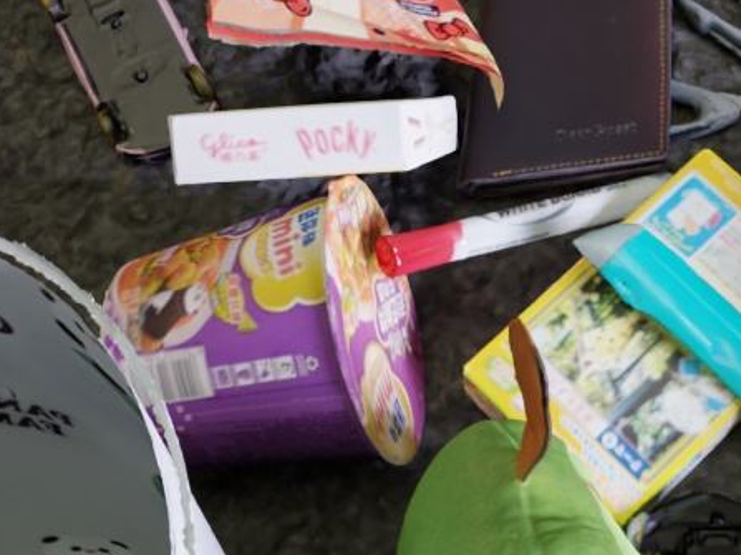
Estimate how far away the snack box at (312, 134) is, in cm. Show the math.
Edge pixels: (170, 151), (457, 131)
True size ≈ 11.5 cm
Apparent size = √((457 - 170)² + (151 - 131)²) = 288 px
Focal length ≈ 1520 px
Distance = focal length × true size / apparent size = 1520 × 11.5 / 288 = 60.7 cm
